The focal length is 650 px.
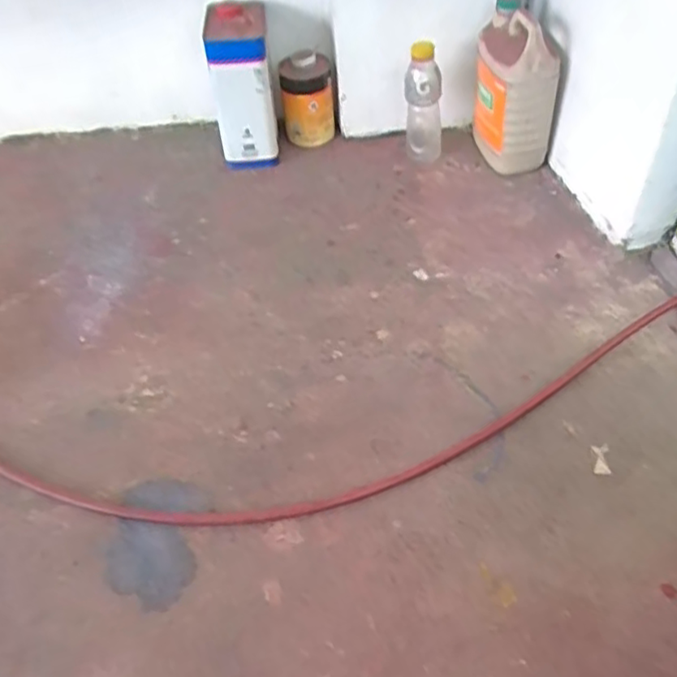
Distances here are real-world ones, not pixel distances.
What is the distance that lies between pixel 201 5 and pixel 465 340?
73.2 cm

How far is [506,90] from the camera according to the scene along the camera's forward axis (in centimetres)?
108.5

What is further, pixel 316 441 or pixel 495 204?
pixel 495 204

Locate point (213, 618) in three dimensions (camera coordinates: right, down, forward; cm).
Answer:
(-12.8, 28.7, 66.6)

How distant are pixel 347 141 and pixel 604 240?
559 millimetres

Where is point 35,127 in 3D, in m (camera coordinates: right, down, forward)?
(-0.782, -0.546, 1.676)

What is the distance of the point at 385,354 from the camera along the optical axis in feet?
3.01

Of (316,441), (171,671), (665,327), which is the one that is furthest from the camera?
(665,327)

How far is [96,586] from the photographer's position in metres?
0.71

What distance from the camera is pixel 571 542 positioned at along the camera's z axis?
2.324ft

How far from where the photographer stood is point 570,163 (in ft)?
3.80

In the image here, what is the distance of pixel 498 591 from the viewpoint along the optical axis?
67.8cm

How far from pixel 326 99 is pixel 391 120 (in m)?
0.14

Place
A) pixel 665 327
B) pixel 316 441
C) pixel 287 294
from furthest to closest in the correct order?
1. pixel 287 294
2. pixel 665 327
3. pixel 316 441

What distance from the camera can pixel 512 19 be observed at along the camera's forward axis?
43.96 inches

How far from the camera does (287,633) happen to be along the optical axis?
64.9 centimetres

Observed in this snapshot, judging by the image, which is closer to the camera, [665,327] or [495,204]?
[665,327]

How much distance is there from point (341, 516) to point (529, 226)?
631 millimetres

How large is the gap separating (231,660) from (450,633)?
21.9 cm

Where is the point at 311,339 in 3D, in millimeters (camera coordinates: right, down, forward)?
(-39, 2, 938)

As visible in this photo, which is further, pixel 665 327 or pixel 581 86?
pixel 581 86

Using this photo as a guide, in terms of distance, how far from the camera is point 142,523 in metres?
0.76

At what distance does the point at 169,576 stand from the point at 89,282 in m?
0.57
